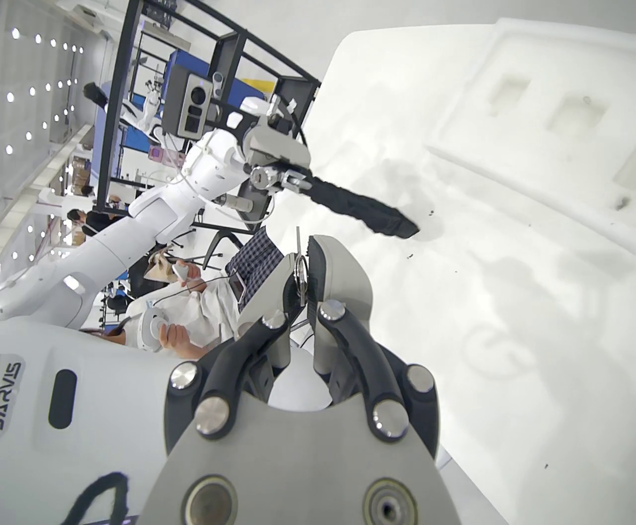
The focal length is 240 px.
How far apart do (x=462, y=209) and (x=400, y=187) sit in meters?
0.123

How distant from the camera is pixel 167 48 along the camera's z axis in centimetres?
410.9

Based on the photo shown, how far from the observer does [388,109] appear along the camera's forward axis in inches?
18.74

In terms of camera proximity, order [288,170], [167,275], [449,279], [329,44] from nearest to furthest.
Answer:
[288,170]
[449,279]
[329,44]
[167,275]

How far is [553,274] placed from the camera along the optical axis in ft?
0.900

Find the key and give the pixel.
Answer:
(298, 237)

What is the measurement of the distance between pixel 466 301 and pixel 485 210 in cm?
13.9

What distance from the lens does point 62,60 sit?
3.664 m

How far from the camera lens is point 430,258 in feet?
1.296

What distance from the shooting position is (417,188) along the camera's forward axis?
0.422 metres

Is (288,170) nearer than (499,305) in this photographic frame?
Yes

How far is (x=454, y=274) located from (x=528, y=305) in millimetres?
100

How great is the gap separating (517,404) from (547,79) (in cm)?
42.1

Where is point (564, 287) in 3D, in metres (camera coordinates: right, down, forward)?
(0.313, 0.042, 0.266)

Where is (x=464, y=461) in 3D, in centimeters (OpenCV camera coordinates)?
(23.0, 30.9, 32.2)

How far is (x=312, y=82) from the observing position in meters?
0.988

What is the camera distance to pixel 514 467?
0.909ft

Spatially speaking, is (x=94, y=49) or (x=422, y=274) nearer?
(x=422, y=274)
